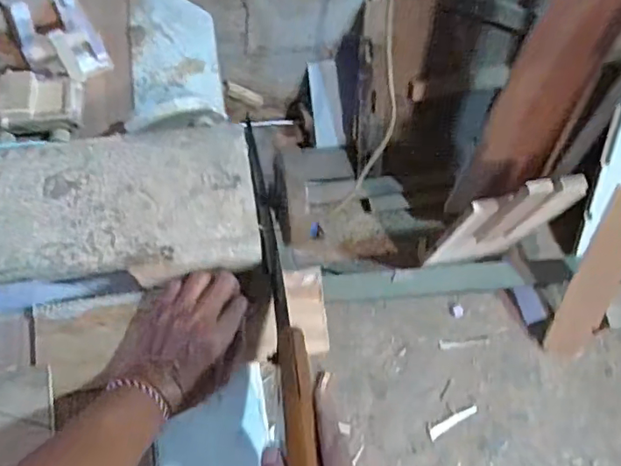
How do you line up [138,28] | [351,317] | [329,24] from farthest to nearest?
[351,317]
[329,24]
[138,28]

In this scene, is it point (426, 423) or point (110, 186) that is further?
point (426, 423)

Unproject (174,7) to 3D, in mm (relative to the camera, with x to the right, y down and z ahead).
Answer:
(-149, -248, 585)

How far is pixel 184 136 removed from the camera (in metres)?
0.45

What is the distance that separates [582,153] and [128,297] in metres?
1.16

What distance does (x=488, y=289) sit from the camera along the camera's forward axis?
1.28 metres

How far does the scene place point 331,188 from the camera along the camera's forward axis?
4.387ft

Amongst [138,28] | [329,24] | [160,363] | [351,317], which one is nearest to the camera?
[160,363]

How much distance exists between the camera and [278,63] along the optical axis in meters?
1.25

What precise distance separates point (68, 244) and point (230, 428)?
7.59 inches

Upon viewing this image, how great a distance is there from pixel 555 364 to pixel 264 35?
0.98 metres

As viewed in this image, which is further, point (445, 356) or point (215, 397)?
point (445, 356)

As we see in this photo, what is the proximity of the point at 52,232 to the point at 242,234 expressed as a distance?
0.15 meters

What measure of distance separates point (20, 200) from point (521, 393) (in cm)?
112.5

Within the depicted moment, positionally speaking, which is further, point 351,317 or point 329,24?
point 351,317

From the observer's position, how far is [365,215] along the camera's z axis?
135.0 cm

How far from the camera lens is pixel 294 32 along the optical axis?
1.15 meters

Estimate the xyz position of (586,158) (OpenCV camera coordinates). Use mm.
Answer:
(641, -172, 1270)

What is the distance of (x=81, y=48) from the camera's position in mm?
540

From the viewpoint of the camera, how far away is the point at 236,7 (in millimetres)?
1051

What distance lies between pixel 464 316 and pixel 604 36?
0.65 m

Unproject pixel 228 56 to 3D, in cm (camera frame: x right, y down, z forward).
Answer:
(-18.2, -38.9, 117.7)

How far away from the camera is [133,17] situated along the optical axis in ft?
1.92
